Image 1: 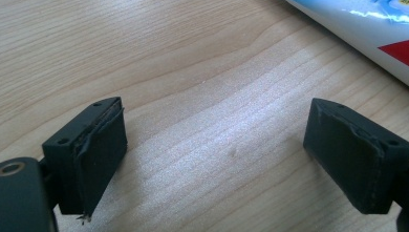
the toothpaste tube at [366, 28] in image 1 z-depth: 4.4 in
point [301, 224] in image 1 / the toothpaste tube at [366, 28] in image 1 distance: 3.9 in
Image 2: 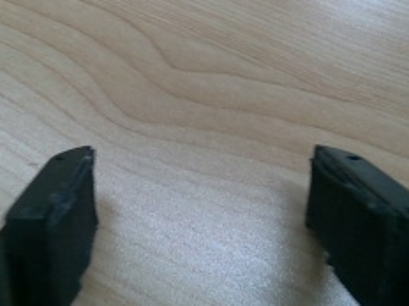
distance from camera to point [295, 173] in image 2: 4.7 in
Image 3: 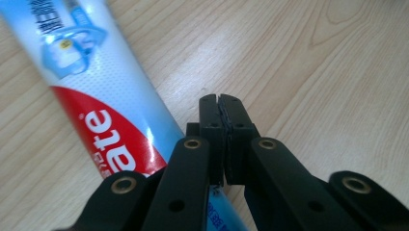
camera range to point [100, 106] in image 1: 3.2 in
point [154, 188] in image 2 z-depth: 4.5 in
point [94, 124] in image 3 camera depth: 3.7 in
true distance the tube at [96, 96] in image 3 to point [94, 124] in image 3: 0.5 in
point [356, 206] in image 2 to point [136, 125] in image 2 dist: 2.9 in
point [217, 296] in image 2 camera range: 4.0 in
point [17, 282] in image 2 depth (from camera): 2.5 in
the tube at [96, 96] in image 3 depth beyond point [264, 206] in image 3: 1.1 in
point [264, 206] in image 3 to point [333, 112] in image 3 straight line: 3.8 in
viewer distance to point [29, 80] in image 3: 4.6 in
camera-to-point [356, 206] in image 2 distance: 2.9 in
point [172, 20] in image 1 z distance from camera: 5.3 in
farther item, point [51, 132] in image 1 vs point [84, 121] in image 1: point [51, 132] in image 1
